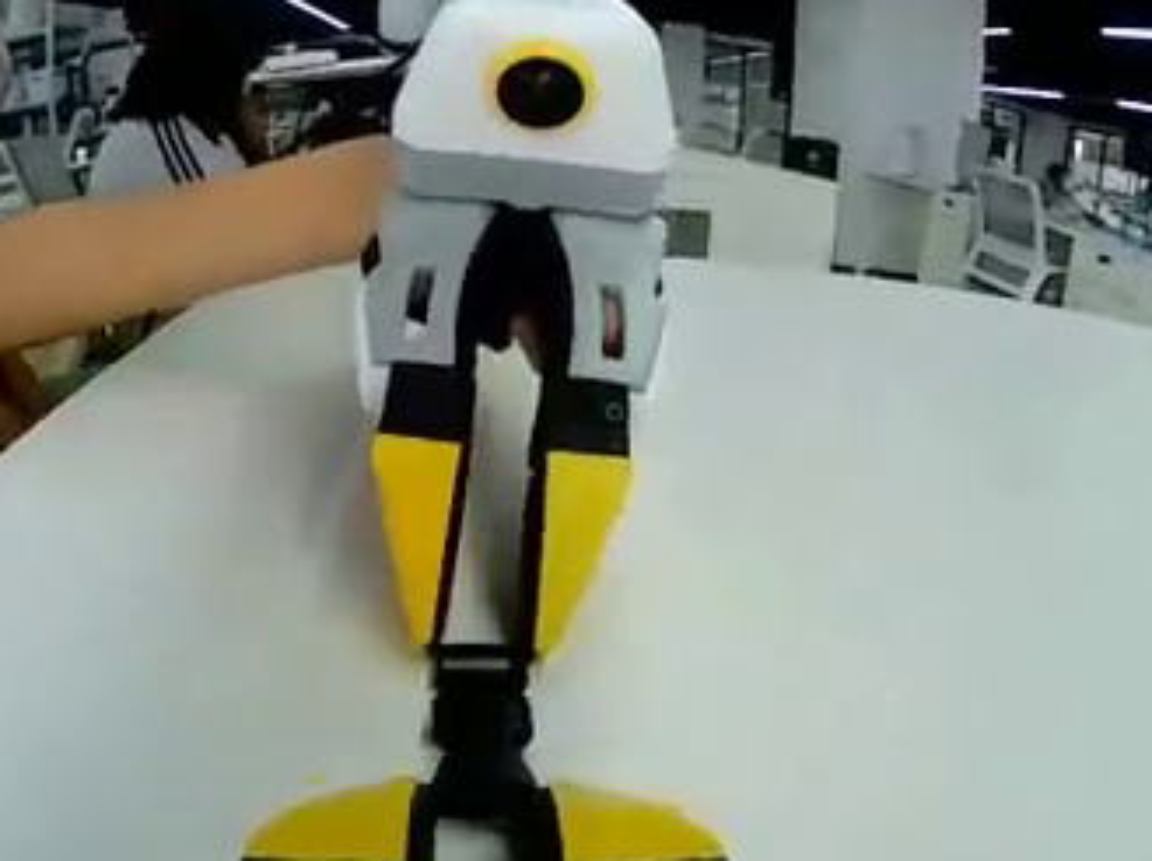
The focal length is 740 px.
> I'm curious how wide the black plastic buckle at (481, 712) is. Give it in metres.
I'd say 0.021 metres.
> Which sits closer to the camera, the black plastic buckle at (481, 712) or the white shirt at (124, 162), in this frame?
It looks like the black plastic buckle is nearer.
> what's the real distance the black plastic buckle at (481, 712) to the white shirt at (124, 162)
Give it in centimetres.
Just about 130.6 centimetres.
